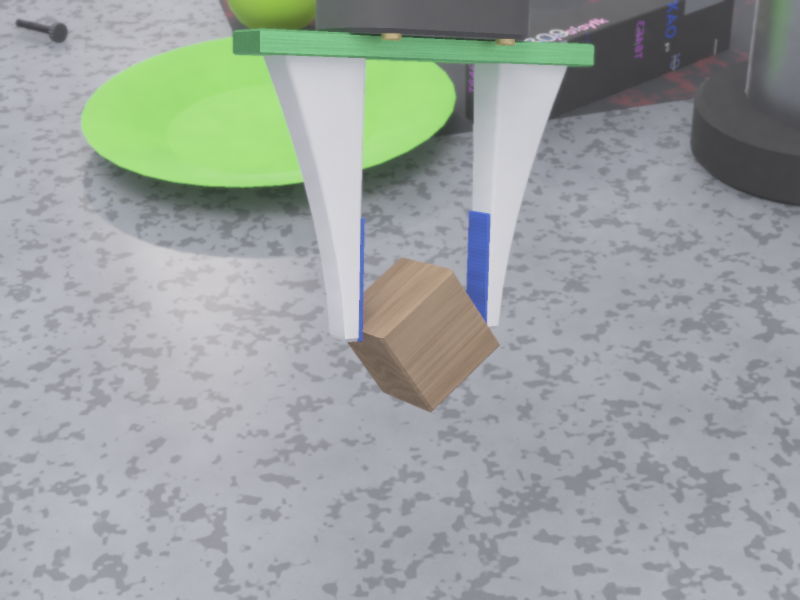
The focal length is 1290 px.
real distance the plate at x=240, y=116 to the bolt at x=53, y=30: 20.2 cm
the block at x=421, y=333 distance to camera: 33.2 cm
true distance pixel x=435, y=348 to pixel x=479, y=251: 3.4 cm
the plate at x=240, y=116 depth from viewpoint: 78.2 cm
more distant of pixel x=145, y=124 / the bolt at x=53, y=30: The bolt at x=53, y=30
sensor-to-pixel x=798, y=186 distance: 66.4 cm
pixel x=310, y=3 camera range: 87.9 cm
